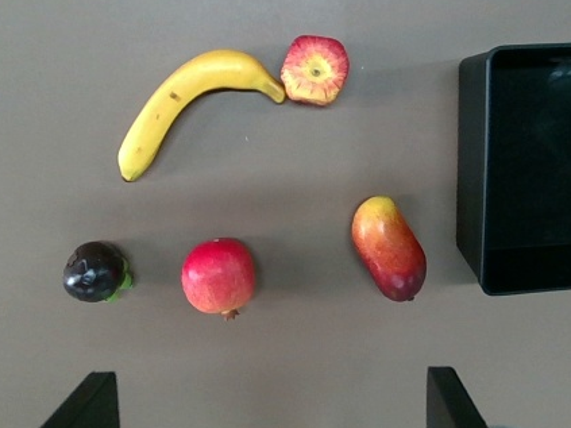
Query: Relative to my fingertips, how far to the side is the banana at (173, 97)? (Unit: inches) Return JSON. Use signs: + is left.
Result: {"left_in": 4.8}
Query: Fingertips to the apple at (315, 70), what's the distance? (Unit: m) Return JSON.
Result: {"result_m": 0.368}
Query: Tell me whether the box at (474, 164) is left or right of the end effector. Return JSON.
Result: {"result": "right"}
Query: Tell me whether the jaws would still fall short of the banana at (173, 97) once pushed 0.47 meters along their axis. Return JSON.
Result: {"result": false}
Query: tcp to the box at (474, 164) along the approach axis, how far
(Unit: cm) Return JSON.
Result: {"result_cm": 35.5}
